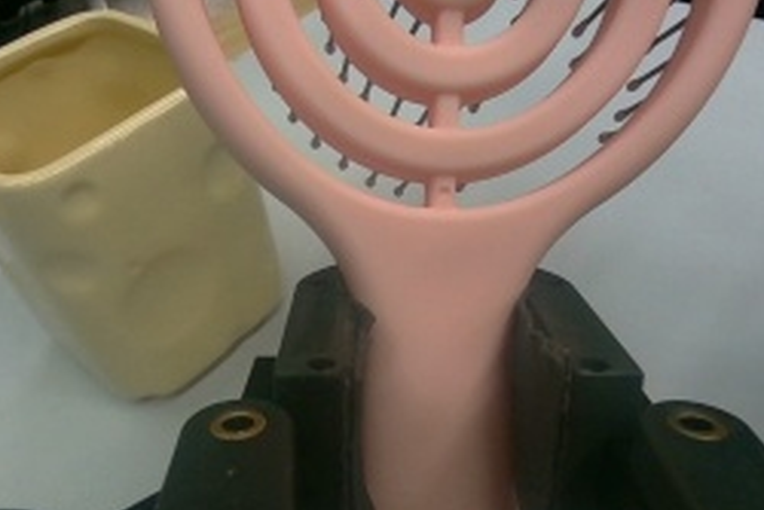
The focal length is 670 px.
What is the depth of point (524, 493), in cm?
7.7
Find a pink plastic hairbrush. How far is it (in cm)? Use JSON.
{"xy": [435, 258], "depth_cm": 7.7}
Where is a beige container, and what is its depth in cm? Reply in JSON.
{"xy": [120, 218], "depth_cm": 19.5}
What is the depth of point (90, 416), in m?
0.256
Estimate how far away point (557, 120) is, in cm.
7.4
